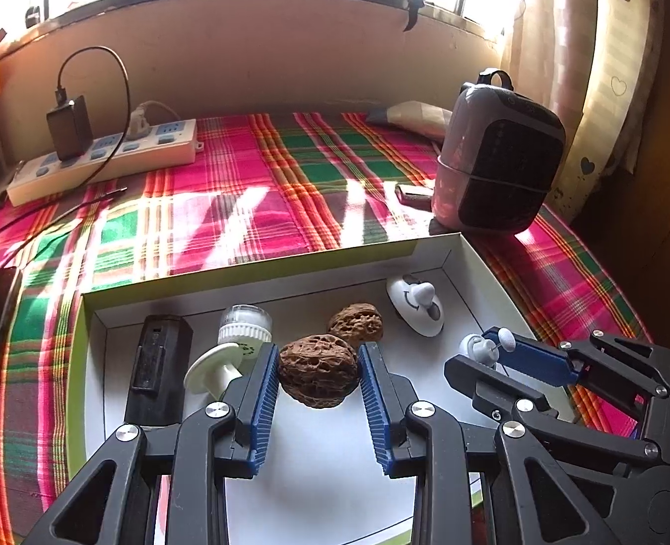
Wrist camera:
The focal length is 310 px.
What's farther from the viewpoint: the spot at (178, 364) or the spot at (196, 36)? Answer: spot at (196, 36)
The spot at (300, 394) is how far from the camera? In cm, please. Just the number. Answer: 10.7
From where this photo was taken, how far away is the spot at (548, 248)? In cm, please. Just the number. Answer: 28.0
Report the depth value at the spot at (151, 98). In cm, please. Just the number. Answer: 33.4
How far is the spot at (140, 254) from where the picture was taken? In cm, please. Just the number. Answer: 18.8
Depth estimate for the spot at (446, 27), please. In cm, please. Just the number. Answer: 38.7
